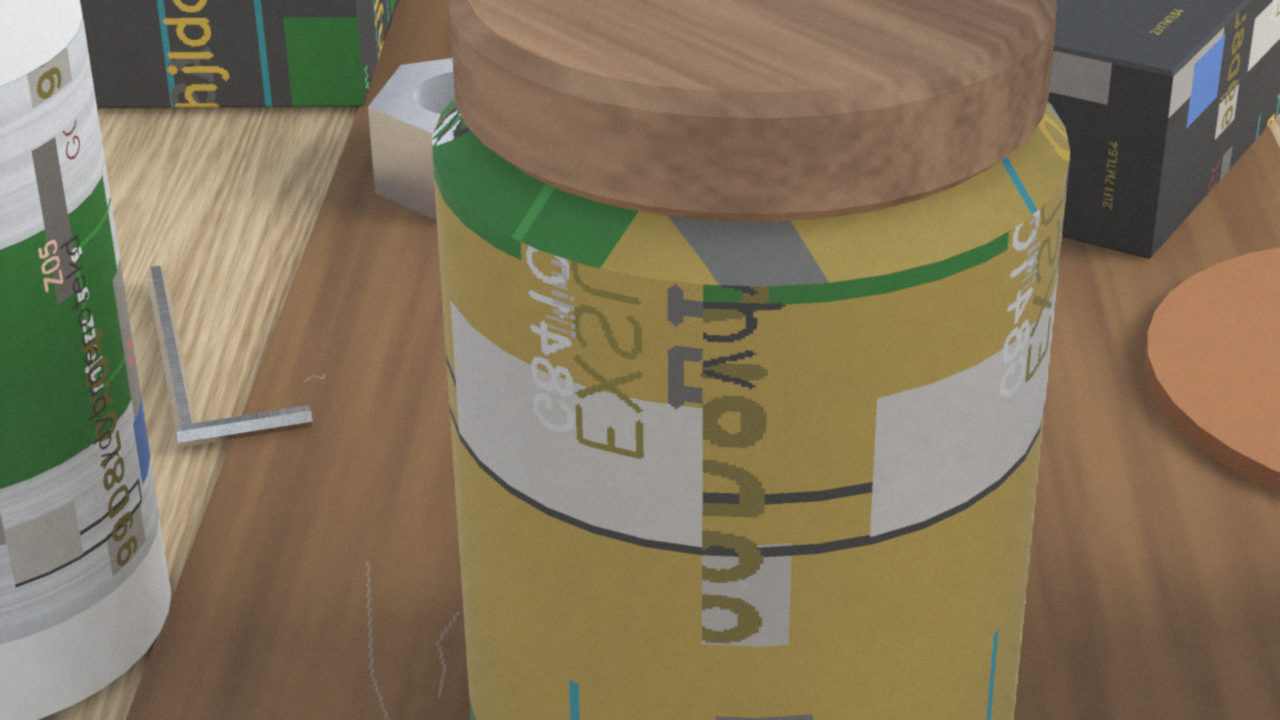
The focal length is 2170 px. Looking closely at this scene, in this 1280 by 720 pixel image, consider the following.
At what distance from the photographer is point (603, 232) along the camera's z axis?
234mm

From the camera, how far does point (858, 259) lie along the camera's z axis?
0.23m

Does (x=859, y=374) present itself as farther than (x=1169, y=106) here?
No

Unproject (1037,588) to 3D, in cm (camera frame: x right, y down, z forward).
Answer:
(6.3, 3.6, 34.2)

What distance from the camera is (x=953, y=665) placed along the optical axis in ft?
0.88

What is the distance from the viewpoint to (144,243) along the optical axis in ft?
1.47

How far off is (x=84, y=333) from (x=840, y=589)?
0.12 meters

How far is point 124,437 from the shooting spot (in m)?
0.32

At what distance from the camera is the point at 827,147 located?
0.737ft

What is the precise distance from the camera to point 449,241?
0.832ft

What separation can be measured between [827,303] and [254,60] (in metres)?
0.29

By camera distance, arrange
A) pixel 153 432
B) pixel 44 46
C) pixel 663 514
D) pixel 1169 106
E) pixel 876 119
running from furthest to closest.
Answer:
pixel 1169 106 > pixel 153 432 > pixel 44 46 > pixel 663 514 > pixel 876 119

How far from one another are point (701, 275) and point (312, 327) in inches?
7.78

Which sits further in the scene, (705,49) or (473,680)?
(473,680)

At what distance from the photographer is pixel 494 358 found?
25.1 centimetres

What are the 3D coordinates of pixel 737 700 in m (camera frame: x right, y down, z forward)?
(0.012, 0.041, 0.258)

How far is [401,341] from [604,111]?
0.622 ft
